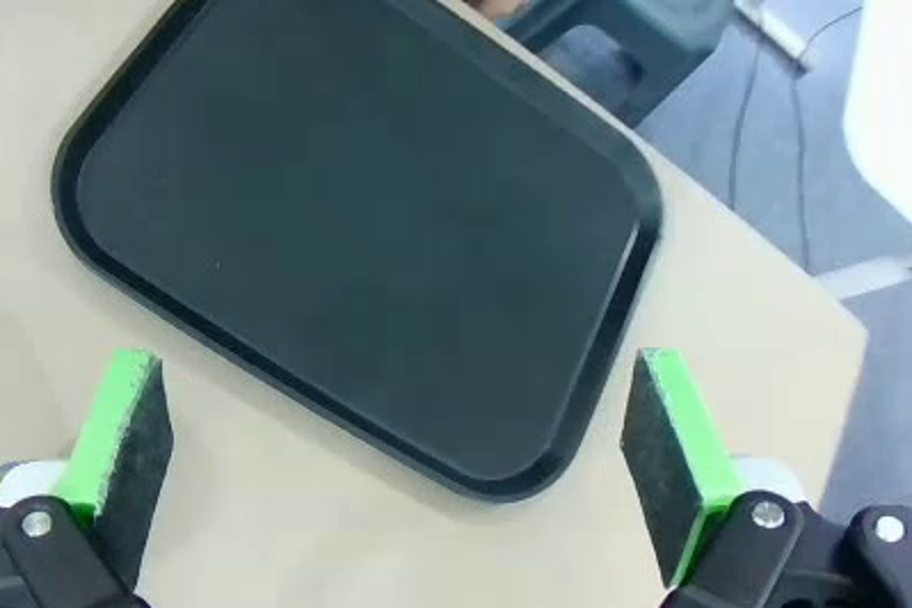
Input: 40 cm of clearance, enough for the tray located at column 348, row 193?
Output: yes
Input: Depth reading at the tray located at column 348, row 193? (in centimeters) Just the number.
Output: 48.5
